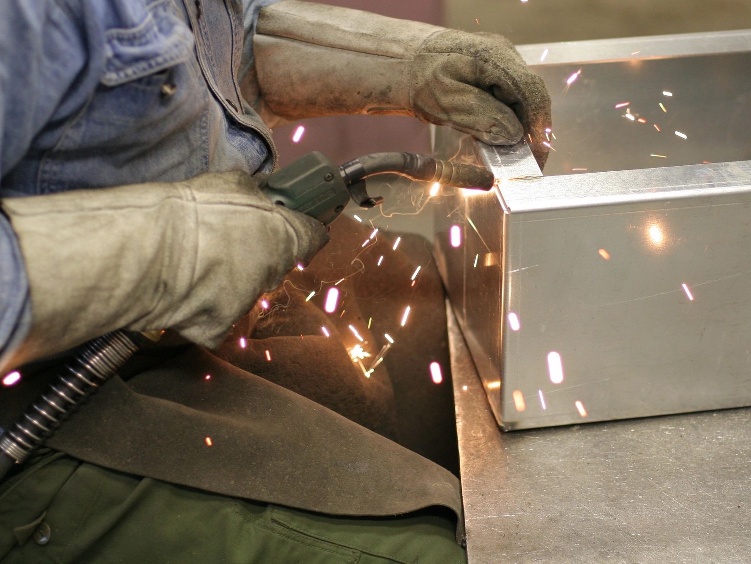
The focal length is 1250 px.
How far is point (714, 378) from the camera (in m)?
1.468
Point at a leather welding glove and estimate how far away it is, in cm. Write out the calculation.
Pixel: (154, 256)
Endpoints: (27, 275), (325, 232)
Size in pixels = sqrt((325 - 27)**2 + (275 - 232)**2) = 301 px
Actual size ~ 28.5 cm
Depth = focal length * actual size / size in pixels = 1250 * 28.5 / 301 = 118.4 cm
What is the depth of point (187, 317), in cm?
121.2
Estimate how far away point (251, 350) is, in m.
1.512
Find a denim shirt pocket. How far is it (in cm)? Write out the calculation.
Pixel: (148, 44)
Endpoints: (100, 78), (182, 21)
Size in pixels = sqrt((182 - 100)**2 + (78 - 21)**2) = 100 px
Actual size ~ 9.3 cm
Depth = focal length * actual size / size in pixels = 1250 * 9.3 / 100 = 116.2 cm
